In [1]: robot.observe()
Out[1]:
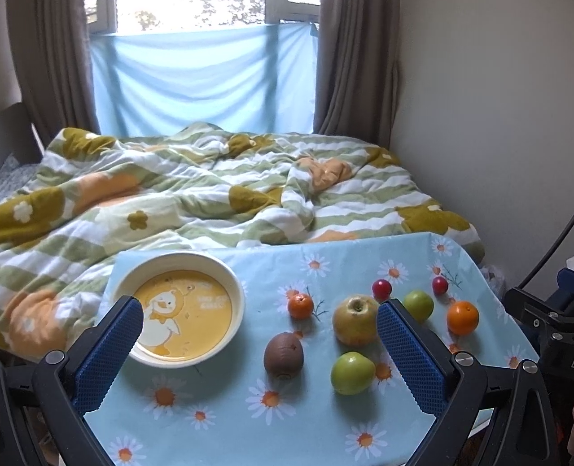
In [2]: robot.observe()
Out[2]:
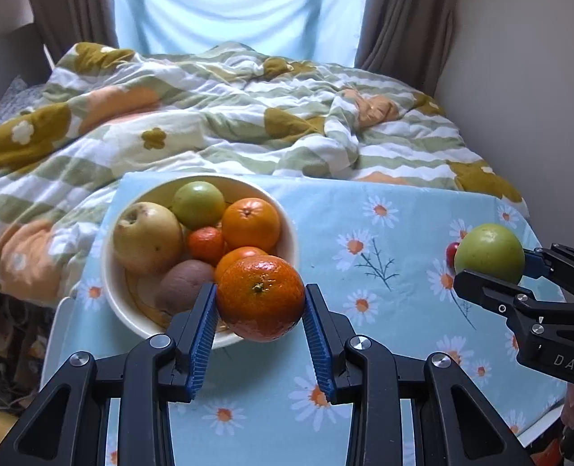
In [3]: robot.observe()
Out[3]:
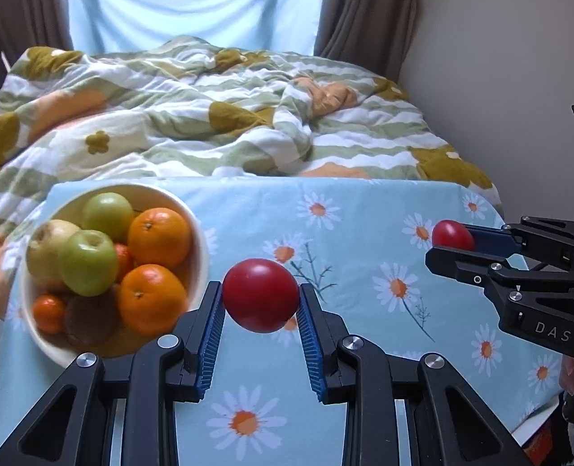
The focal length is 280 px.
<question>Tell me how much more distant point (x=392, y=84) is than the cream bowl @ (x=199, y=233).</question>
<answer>~31.0 inches</answer>
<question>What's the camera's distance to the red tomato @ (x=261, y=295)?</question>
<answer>~4.1 inches</answer>
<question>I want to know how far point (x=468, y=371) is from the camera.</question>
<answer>~9.3 inches</answer>
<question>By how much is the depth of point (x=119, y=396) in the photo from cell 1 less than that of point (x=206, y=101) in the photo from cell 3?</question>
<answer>15.2 inches</answer>
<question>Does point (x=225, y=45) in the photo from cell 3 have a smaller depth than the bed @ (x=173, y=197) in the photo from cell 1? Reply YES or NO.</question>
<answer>NO</answer>
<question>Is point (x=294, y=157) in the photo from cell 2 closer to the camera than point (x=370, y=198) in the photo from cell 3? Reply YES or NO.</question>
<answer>NO</answer>
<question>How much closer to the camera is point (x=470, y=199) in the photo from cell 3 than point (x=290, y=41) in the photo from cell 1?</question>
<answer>34.3 inches</answer>
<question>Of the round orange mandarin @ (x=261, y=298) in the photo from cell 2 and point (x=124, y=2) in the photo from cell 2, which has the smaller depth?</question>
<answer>the round orange mandarin @ (x=261, y=298) in the photo from cell 2</answer>
